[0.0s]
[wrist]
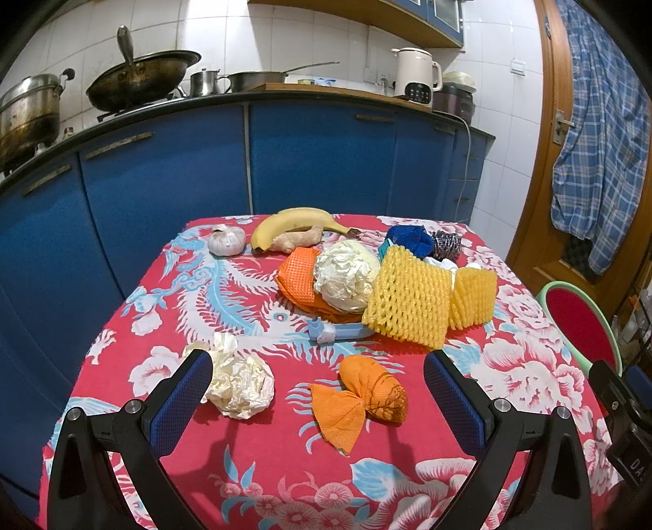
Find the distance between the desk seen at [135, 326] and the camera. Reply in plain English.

The camera is separated from the desk seen at [135, 326] by 8.5 inches.

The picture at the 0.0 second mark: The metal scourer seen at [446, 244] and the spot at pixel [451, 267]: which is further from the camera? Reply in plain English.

From the camera's viewpoint, the farther of the metal scourer seen at [446, 244] and the spot at pixel [451, 267] is the metal scourer seen at [446, 244].

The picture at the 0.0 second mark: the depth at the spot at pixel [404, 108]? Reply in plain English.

The spot at pixel [404, 108] appears at a camera distance of 24.3 inches.

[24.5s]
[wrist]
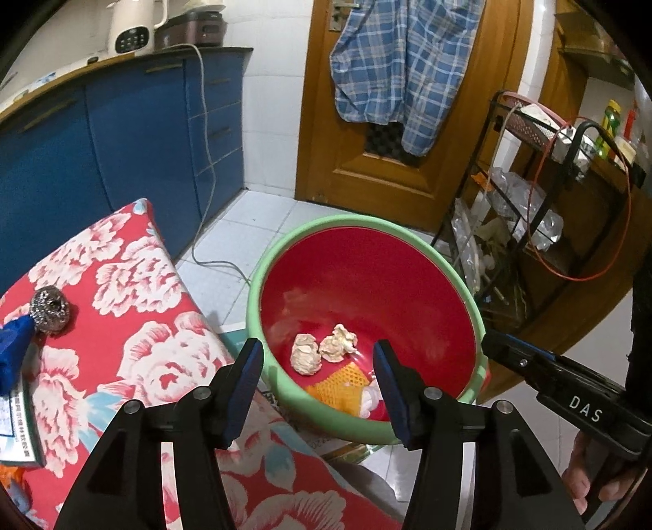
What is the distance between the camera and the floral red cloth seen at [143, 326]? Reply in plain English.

Judging by eye, the floral red cloth seen at [143, 326] is 6.2 inches from the camera.

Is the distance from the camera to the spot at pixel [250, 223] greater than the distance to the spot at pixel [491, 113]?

Yes

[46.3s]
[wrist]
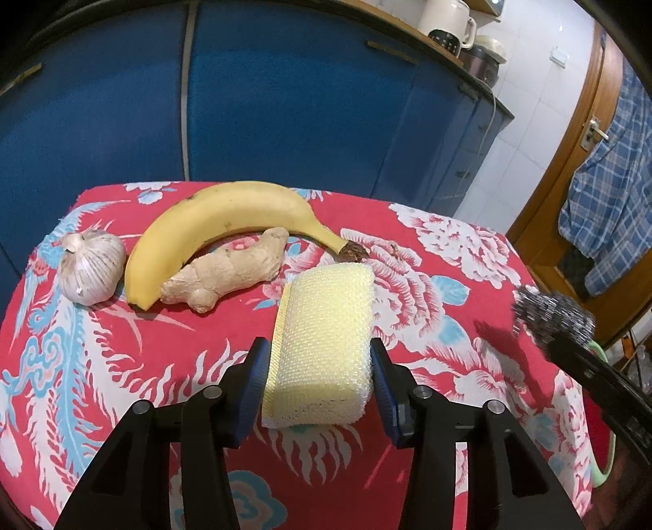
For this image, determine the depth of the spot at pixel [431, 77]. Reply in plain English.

Looking through the camera, the spot at pixel [431, 77] is about 16.3 inches away.

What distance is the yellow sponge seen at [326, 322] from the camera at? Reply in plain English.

The depth of the yellow sponge seen at [326, 322] is 4.6 inches.

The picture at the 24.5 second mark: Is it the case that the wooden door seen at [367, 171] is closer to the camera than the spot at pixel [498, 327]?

No

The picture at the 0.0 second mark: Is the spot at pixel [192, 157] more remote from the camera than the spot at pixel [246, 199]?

No

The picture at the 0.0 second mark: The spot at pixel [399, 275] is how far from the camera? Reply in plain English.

The estimated depth of the spot at pixel [399, 275] from the camera is 8.1 inches.

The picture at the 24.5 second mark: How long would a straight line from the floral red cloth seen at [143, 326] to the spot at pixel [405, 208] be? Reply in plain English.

The estimated distance from the spot at pixel [405, 208] to the floral red cloth seen at [143, 326] is 46.7 inches.

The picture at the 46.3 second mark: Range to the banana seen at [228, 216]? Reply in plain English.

Relative to the camera, the banana seen at [228, 216] sits at a depth of 6.2 inches.

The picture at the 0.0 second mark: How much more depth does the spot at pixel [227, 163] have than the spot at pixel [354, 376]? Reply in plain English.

The camera's distance to the spot at pixel [227, 163] is greater than its distance to the spot at pixel [354, 376] by 12.6 inches.

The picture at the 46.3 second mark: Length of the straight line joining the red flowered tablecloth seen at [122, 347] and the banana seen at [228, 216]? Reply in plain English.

Between the red flowered tablecloth seen at [122, 347] and the banana seen at [228, 216], the distance is 4.2 inches.

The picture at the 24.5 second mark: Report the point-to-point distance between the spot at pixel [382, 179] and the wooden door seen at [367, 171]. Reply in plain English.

Between the spot at pixel [382, 179] and the wooden door seen at [367, 171], the distance is 3.0 inches.

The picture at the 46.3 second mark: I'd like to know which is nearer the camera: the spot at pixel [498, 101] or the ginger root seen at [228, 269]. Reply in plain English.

When the spot at pixel [498, 101] and the ginger root seen at [228, 269] are compared by distance to the camera, the closer is the ginger root seen at [228, 269].

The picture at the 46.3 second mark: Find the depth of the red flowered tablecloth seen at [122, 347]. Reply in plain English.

The image puts the red flowered tablecloth seen at [122, 347] at a depth of 4.2 inches.

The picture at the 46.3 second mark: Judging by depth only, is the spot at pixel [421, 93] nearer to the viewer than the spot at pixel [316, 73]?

No

